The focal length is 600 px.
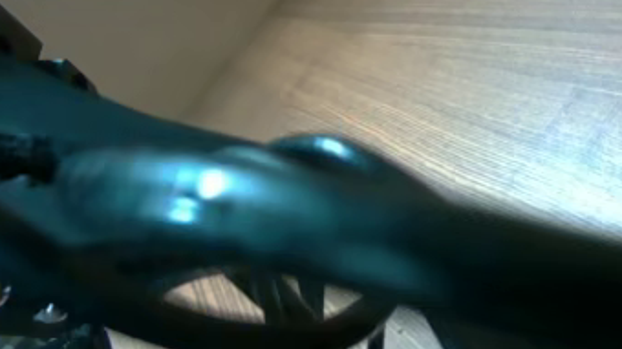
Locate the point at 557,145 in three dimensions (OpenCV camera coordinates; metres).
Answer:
(0.157, -0.018, 0.361)

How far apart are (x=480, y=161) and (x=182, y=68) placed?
1.945ft

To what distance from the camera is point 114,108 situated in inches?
4.44

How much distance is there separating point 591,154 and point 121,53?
2.261ft

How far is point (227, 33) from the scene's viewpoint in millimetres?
900

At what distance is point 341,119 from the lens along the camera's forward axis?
57.6 centimetres

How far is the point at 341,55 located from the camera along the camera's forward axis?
25.78 inches

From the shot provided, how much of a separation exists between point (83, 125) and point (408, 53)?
47.5 centimetres

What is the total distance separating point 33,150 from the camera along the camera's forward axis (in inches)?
4.28

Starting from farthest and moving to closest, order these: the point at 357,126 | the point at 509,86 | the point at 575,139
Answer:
the point at 357,126 → the point at 509,86 → the point at 575,139

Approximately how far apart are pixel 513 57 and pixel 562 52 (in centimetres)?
4.3

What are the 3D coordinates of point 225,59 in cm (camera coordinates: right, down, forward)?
(-12.5, -17.5, 91.0)

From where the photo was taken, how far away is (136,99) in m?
0.883

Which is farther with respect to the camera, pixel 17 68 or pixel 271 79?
pixel 271 79

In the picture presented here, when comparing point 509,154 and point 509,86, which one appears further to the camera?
point 509,86

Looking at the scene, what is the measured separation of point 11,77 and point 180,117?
0.811 meters

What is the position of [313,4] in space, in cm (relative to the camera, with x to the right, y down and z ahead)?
(0.5, -23.2, 80.1)

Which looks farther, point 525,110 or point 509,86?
point 509,86

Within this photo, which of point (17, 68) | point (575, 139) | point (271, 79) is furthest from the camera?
point (271, 79)

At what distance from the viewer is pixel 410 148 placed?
18.50 inches

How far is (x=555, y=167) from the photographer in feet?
1.158

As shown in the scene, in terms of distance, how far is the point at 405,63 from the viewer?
550mm

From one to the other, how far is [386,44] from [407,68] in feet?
0.203
